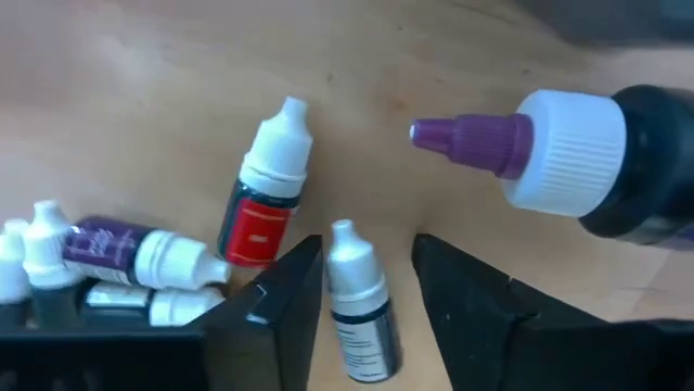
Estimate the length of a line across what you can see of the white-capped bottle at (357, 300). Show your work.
Physical span ≈ 1.6 cm
Endpoints: (331, 307), (388, 294)
Apparent span = sqrt((388 - 331)^2 + (307 - 294)^2) = 58 px
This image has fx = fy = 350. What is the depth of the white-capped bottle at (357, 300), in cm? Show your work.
Depth = focal length * physical span / apparent span = 350 * 1.6 / 58 = 9.7 cm
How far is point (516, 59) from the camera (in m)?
0.089
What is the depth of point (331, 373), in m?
0.125
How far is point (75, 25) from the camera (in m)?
0.099
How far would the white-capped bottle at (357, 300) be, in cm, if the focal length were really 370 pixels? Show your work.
Depth = focal length * physical span / apparent span = 370 * 1.6 / 58 = 10.2 cm
